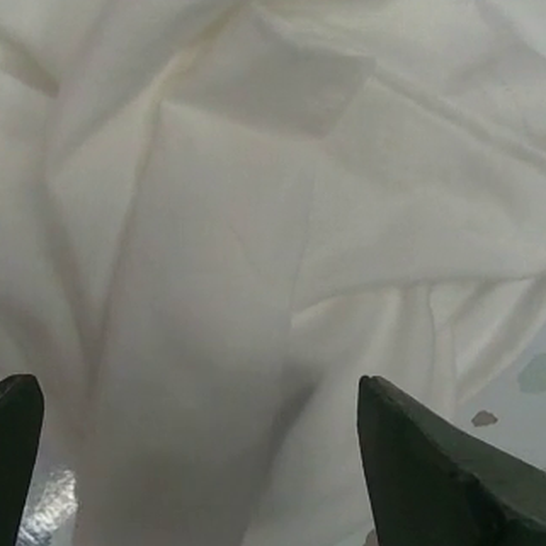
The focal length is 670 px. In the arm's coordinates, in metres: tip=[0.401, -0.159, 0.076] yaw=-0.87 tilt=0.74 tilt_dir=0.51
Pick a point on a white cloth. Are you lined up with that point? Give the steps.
White cloth: pixel (228, 142)
Spot straight below the gripper: (186, 366)
Gap right in the picture ≈ 0.012 m
Gap up in the picture ≈ 0.056 m
Picture right, in the arm's axes = (cos(yaw), sin(yaw)) = (cos(-0.87), sin(-0.87)) = (0.645, -0.764)
Picture up, in the arm's axes = (-sin(yaw), cos(yaw)) = (0.764, 0.645)
Move = gap right × picture right + gap up × picture up = 0.012 × (0.645, -0.764) + 0.056 × (0.764, 0.645) = (0.051, 0.027) m
Goal = tip + move = (0.401, -0.159) + (0.051, 0.027) = (0.452, -0.132) m
Distance to move = √(0.051² + 0.027²) = 0.058 m
Lined up (within 0.02 m)? 0.058 ≥ 0.02, so no
